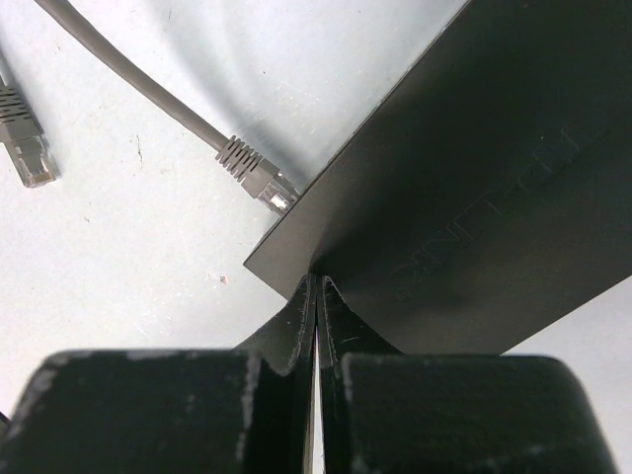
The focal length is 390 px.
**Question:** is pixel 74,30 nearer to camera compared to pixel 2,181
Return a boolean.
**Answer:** True

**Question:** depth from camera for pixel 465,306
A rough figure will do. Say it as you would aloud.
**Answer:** Six inches.

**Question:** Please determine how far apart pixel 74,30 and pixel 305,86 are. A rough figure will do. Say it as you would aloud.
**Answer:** Three inches.

